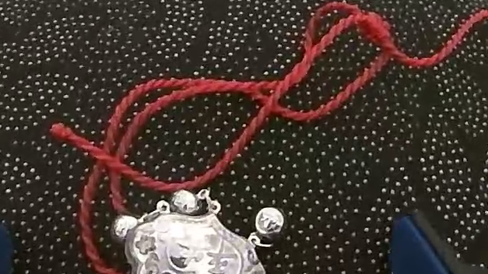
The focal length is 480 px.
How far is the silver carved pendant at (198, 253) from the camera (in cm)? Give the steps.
Actual span ~ 3.6 cm
Edges: (113, 231), (265, 271)
Span in the image = sqrt((265 - 113)**2 + (271 - 231)**2) = 157 px
Distance = focal length * actual span / span in the image = 480 * 3.6 / 157 = 11.0 cm
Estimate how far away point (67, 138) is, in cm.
12.0
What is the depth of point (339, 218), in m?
0.12
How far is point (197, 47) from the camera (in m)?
0.14
